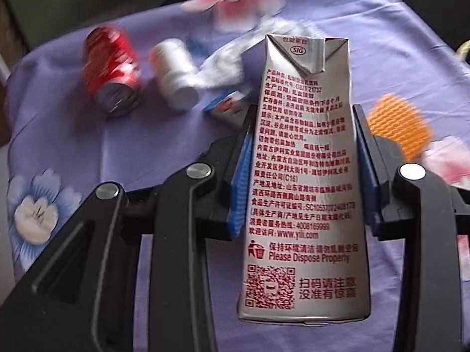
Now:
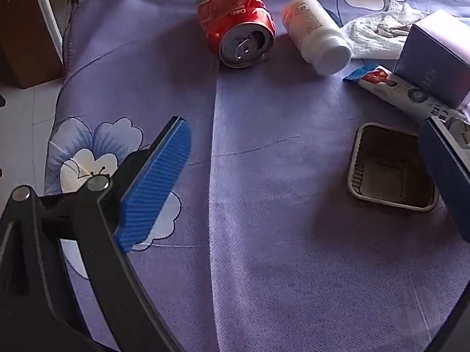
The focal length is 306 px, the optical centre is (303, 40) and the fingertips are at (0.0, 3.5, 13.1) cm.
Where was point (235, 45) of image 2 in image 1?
[109, 99]
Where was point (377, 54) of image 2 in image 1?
[233, 80]
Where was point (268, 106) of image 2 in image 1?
[139, 146]
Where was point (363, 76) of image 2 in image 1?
[216, 105]
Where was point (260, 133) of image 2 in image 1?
[134, 168]
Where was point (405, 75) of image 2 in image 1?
[251, 98]
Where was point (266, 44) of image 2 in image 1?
[135, 93]
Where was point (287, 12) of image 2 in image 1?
[151, 58]
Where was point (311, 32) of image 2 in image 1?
[164, 77]
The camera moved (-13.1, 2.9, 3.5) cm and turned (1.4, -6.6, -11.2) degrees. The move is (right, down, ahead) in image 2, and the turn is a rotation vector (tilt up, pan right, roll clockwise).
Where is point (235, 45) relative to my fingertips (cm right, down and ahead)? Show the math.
Same point in image 1: (109, 99)
Lens distortion: too large to triangulate
Estimated depth ≈ 27.6 cm
Right of the camera = (x − centre x) × depth / focal length = (235 − 303) × 27.6 / 306 = -6.1 cm
Down from the camera = (y − centre y) × depth / focal length = (45 − 40) × 27.6 / 306 = 0.5 cm
Offset = (right, down, depth) − fingertips = (-6.1, 0.5, 27.6) − (0.0, 3.5, 13.1) = (-6.1, -3.0, 14.5) cm
Between the fingers? no
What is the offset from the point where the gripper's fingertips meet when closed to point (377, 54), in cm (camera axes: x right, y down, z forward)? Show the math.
Same point in image 1: (233, 80)
Lens distortion: small
With the camera's turn undone = (233, 80) rotated by (-1.4, 6.6, 11.2) degrees = (262, 76)
Shift in x = 262 − 377 = -115 px
Pixels from centre = 262 − 303 = -41 px
Depth = (focal length × move right − pixels from centre × move ahead) / shift = (306 × (-13.1) − (-41) × 3.5) / (-115) = (-4008.6 − (-143.5)) / (-115) = -3865.1 / (-115) = 33.6 cm
Right of the camera ≈ 8.3 cm
Down from the camera ≈ 1.7 cm
Offset = (right, down, depth) − fingertips = (8.3, 1.7, 33.6) − (0.0, 3.5, 13.1) = (8.3, -1.8, 20.5) cm
Between the fingers? no
